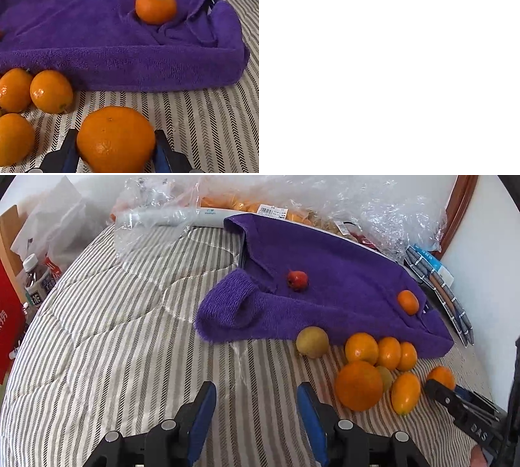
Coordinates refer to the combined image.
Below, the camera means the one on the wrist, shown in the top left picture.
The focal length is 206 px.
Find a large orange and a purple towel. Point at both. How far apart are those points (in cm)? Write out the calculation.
Large orange: at (116, 142), depth ≈ 9.8 cm
Purple towel: at (99, 29), depth ≈ 20.6 cm
Gap in the image plane ≈ 8.6 cm
Depth gap = 20.6 - 9.8 = 10.8 cm
Total distance = √(gap in the image plane² + depth gap²) = √(8.6² + 10.8²) = 13.8 cm
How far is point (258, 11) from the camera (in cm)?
21.1
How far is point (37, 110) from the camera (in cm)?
15.8
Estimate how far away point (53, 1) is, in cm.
27.1
